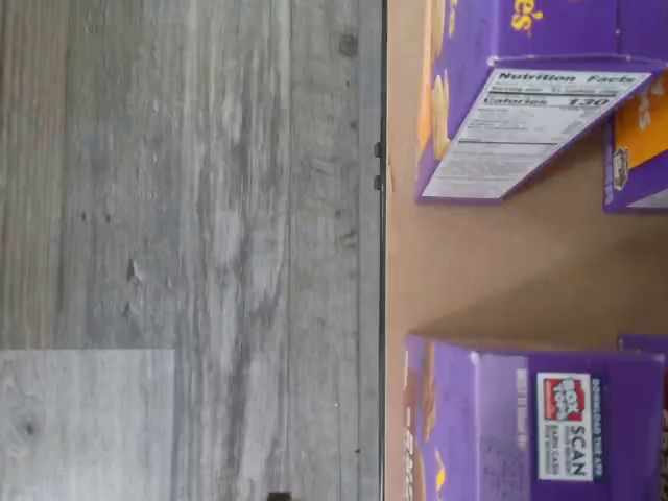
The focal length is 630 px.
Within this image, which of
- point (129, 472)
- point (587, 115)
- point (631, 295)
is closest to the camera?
point (587, 115)

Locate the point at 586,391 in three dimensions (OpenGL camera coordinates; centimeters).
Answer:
(5.8, -3.1, -15.2)

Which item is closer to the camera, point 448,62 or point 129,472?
point 448,62

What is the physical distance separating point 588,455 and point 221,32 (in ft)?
1.267

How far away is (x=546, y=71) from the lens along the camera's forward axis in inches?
6.57

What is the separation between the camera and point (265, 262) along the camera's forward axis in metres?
0.429

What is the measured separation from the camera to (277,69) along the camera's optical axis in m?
0.440

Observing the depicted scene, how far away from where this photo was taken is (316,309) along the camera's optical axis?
425 millimetres

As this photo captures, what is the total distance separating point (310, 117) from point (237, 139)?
53mm

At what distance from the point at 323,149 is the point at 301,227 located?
0.183 ft

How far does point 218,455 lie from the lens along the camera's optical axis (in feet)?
1.367

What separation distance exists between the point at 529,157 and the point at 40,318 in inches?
13.30

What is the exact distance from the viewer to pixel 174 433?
1.372 feet

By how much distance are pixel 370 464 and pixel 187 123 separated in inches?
10.33

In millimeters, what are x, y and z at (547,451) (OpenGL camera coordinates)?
(48, -45, -150)

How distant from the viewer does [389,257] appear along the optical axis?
1.178 feet

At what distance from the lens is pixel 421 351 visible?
0.261m

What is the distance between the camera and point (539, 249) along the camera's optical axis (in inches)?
13.95

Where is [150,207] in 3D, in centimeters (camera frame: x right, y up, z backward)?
(-13.2, 3.7, -43.2)

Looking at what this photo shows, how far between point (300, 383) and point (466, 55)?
10.82 inches

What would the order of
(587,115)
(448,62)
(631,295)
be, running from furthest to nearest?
(631,295) > (448,62) > (587,115)

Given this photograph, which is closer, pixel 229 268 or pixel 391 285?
pixel 391 285

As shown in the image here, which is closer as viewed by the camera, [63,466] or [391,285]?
[391,285]
